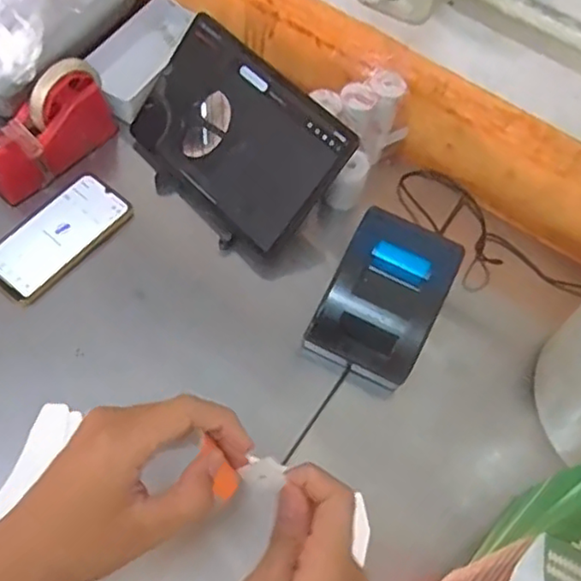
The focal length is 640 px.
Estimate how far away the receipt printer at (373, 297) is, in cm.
65.3
